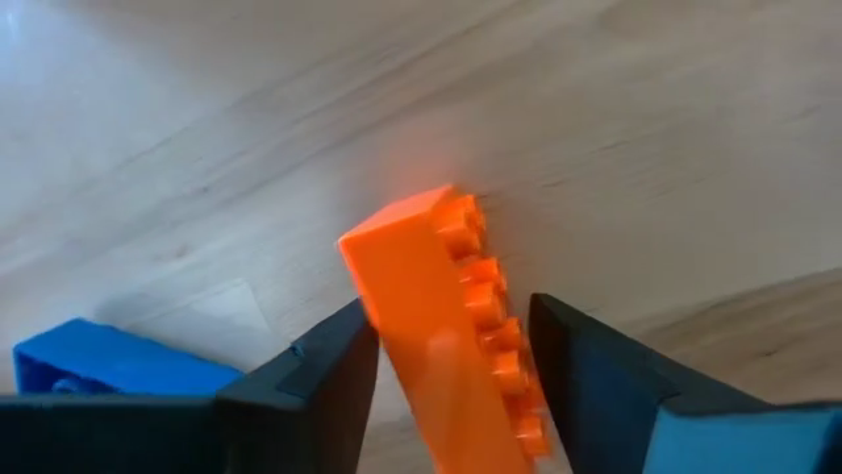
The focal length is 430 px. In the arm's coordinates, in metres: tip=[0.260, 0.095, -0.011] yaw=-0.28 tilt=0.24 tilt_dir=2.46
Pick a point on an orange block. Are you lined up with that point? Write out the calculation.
Orange block: at (447, 316)
Spot straight below the gripper: (463, 315)
Gap right in the picture ~ 0.001 m
Gap up in the picture ~ 0.011 m
Picture right, in the arm's axes = (cos(yaw), sin(yaw)) = (cos(-0.28), sin(-0.28)) = (0.961, -0.276)
Picture up, in the arm's axes = (-sin(yaw), cos(yaw)) = (0.276, 0.961)
Move = gap right * picture right + gap up * picture up = 0.001 * (0.961, -0.276) + 0.011 * (0.276, 0.961) = (0.004, 0.010) m
New position = tip + move = (0.260, 0.095) + (0.004, 0.010) = (0.264, 0.105) m
Length of the move = sqrt(0.004**2 + 0.010**2) = 0.011 m
Lined up (within 0.02 m)? 0.011 < 0.02, so yes
